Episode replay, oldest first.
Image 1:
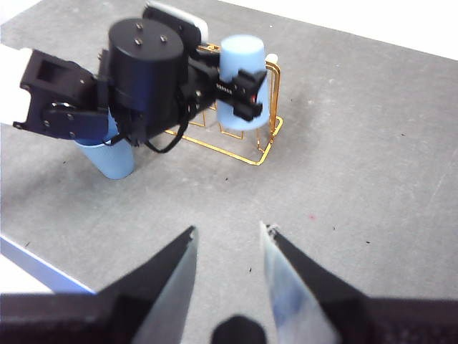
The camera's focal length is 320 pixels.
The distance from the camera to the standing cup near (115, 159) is 51.8 centimetres.
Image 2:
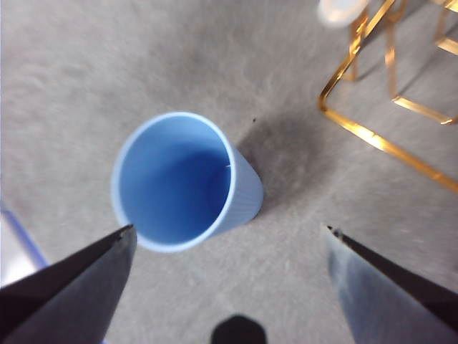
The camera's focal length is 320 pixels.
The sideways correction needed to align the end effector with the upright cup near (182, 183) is 4.4 centimetres to the left.
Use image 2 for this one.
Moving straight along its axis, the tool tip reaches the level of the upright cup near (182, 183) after 14.1 centimetres.
